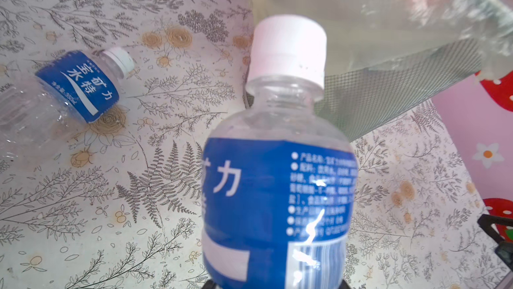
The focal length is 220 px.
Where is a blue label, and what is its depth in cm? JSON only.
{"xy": [72, 74], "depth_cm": 23.4}
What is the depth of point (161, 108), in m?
0.32
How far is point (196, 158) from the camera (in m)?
0.32
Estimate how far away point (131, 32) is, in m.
0.34
